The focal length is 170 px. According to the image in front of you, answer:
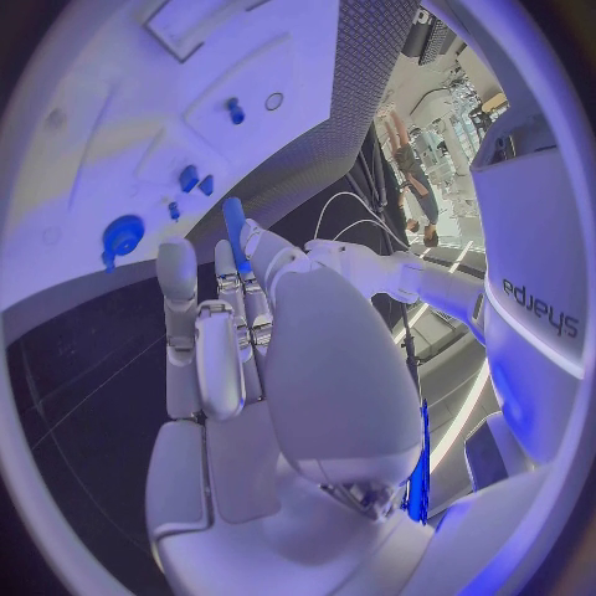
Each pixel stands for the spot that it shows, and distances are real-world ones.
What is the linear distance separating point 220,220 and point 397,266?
18.12 inches

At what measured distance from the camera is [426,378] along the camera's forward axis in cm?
253.7

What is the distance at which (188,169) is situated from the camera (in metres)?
0.149

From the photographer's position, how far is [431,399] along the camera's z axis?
2.079 m

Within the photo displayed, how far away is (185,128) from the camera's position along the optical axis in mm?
108

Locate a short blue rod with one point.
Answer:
(234, 227)

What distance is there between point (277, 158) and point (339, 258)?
19.3 centimetres

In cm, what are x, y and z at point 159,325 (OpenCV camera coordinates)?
(-65.5, 11.4, 67.1)

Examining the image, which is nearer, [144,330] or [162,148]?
[162,148]

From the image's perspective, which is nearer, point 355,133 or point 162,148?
point 162,148

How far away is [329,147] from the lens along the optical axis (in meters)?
0.316

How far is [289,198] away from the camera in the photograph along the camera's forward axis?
0.507 metres

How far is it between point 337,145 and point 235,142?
0.269 metres

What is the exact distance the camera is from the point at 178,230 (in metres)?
0.262

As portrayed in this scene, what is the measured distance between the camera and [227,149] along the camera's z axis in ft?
0.558

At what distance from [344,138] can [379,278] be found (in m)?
0.274

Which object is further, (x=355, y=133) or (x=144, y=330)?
(x=144, y=330)

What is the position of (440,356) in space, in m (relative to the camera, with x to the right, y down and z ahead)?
(3.181, 1.033, 2.688)
